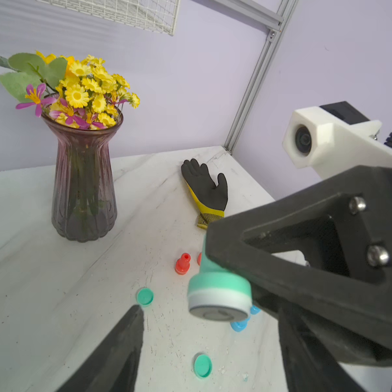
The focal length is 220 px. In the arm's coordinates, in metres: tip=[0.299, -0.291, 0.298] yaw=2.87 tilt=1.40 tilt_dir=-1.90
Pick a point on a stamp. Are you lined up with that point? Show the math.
Stamp: at (219, 295)
Spot straight below the gripper: (214, 317)
Offset right in the picture ≈ -0.004 m
Offset up in the picture ≈ 0.000 m
Picture right, in the arm's axes = (cos(yaw), sin(yaw)) = (cos(2.87), sin(2.87)) = (-0.963, 0.268)
Picture up, in the arm's axes = (-sin(yaw), cos(yaw)) = (-0.268, -0.963)
Move = offset right · picture right + offset up · picture up = -0.004 · (-0.963, 0.268) + 0.000 · (-0.268, -0.963) = (0.004, -0.001) m
New position = tip + move = (0.299, -0.291) + (0.004, -0.001) = (0.303, -0.292) m
Distance to move = √(0.004² + (-0.001)²) = 0.004 m
Lined up (within 0.02 m)? 0.004 < 0.02, so yes
